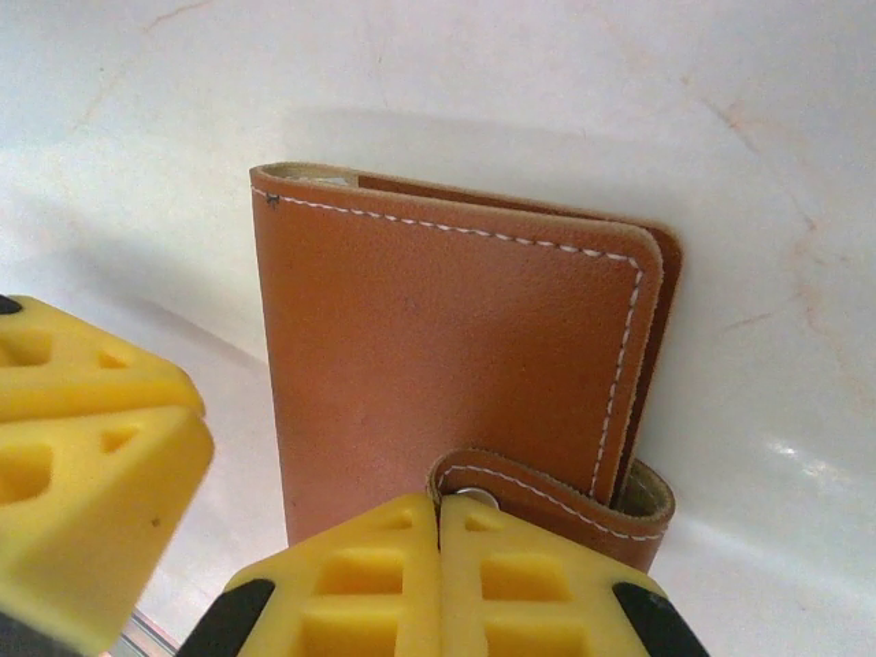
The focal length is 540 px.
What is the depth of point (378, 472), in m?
0.11
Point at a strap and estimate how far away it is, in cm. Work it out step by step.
Location: (624, 533)
Edges: (453, 451), (667, 524)
Size in pixels = √((667 − 453)² + (524 − 451)²) = 226 px
Physical size ≈ 3.5 cm
Distance from the camera = focal length × physical size / size in pixels = 540 × 3.5 / 226 = 8.4 cm
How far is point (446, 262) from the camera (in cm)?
8.1
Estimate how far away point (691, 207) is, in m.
0.08
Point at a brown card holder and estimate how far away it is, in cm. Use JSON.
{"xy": [463, 338], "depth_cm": 8.5}
